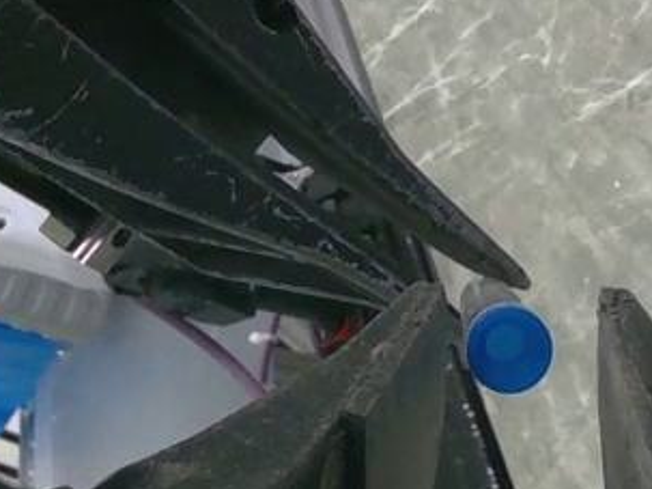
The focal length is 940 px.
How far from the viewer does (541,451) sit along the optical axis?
40.3 centimetres

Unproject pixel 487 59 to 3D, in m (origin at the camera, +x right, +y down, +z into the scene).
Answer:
(0.089, -0.102, 0.508)

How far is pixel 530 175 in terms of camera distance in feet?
1.482

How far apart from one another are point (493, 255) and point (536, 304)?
0.238 metres

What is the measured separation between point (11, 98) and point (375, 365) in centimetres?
9.0

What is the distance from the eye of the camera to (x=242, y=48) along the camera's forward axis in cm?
17.9

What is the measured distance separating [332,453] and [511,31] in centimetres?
44.4

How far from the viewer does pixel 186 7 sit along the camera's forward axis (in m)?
0.173

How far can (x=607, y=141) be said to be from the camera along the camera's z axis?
1.344ft

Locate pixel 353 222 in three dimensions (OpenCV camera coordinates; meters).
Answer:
(0.007, -0.005, 0.208)

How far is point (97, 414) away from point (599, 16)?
582mm

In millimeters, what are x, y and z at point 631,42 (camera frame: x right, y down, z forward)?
(141, -94, 411)

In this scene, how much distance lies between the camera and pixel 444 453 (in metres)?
0.449

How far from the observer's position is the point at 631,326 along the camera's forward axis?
0.375ft

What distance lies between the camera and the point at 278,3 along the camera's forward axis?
18.2 centimetres

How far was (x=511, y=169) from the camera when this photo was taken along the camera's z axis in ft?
1.530
